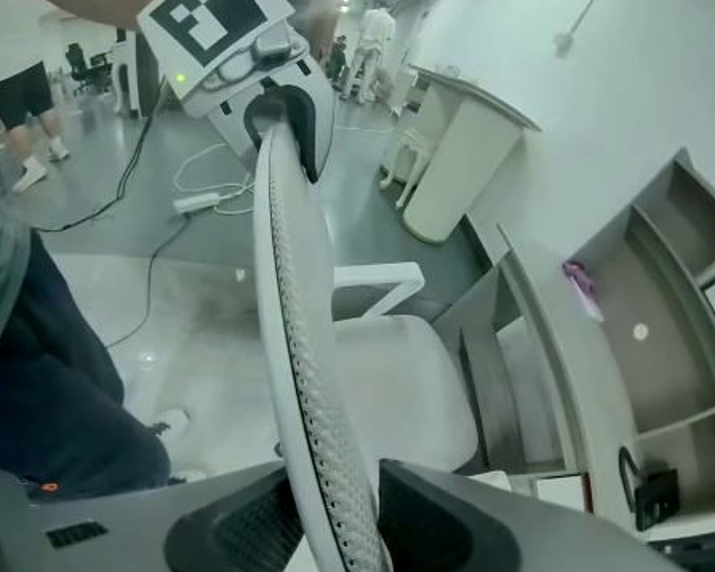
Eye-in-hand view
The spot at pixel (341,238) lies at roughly 1151 millimetres from the camera.
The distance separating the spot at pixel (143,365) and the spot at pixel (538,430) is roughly 1591 millimetres.
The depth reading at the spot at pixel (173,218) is 912 millimetres.
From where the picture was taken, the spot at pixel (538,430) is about 698 millimetres away.
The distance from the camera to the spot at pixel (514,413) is 769 millimetres.
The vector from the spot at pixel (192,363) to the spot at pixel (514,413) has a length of 1304 millimetres.
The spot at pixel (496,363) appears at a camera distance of 908 millimetres.
